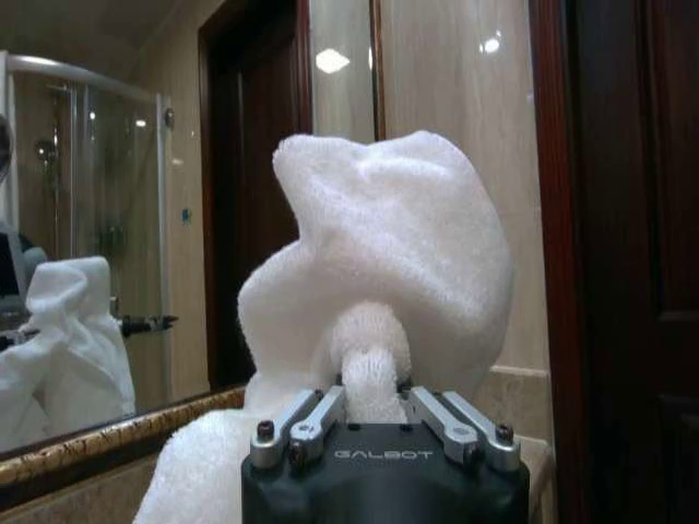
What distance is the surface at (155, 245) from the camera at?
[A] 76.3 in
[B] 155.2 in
[A] 76.3 in
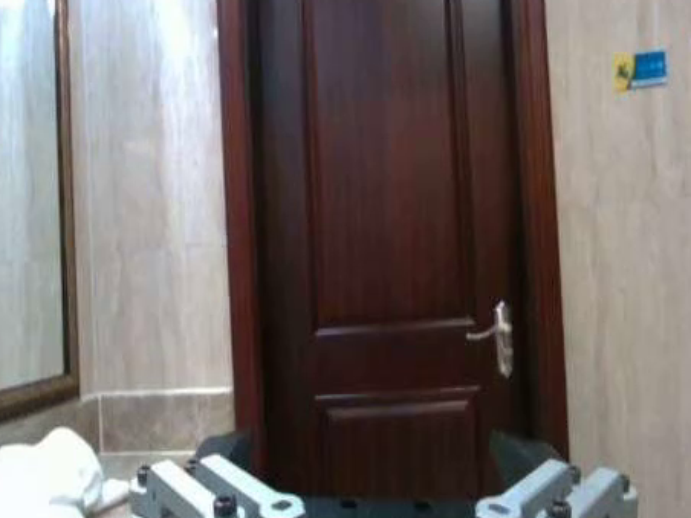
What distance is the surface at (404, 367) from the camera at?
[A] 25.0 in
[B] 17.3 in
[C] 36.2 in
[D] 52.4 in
[D] 52.4 in
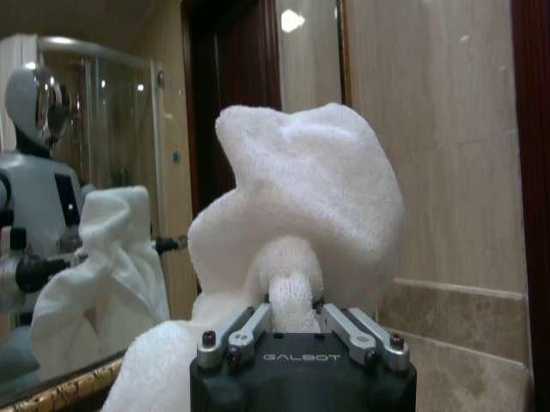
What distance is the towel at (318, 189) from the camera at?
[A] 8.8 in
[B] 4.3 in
[A] 8.8 in
